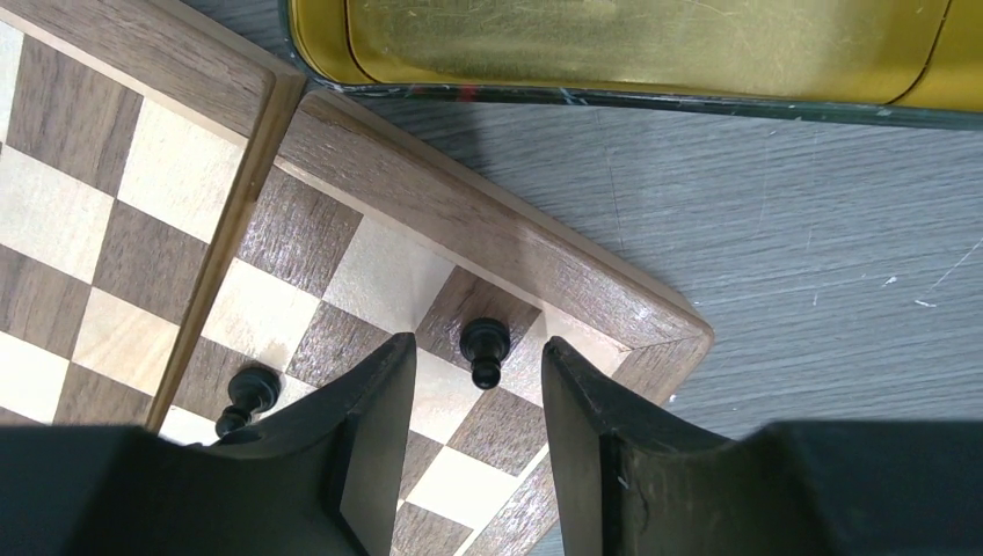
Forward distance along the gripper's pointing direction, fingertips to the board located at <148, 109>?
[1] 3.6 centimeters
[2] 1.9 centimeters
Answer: [1] 3.6 centimeters
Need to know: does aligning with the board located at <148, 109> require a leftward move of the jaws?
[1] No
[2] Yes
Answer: [2] Yes
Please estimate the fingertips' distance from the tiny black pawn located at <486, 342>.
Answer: 0.3 centimeters
